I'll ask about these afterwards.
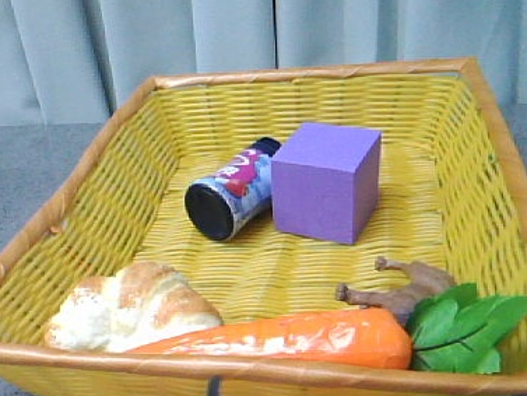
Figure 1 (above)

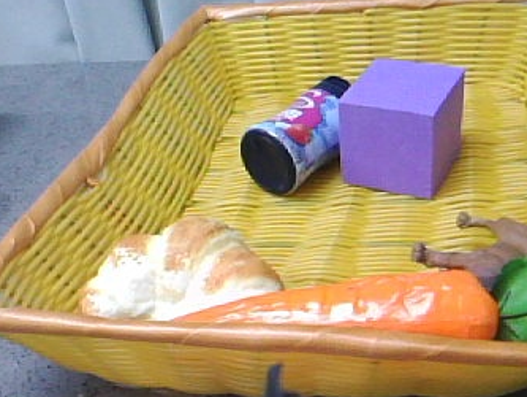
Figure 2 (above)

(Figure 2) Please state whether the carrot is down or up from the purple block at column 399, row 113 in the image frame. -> down
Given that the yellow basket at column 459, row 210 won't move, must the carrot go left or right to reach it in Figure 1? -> right
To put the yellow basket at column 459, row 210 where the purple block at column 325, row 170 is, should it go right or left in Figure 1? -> left
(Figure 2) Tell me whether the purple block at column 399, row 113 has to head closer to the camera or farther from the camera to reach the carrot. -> closer
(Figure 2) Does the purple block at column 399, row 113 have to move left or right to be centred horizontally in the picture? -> left
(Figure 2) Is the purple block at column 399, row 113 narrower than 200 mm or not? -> yes
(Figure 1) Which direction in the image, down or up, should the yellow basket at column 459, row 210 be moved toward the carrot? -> down
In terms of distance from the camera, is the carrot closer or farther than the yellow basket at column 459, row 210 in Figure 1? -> closer
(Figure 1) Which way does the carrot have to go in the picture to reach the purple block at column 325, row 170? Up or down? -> up
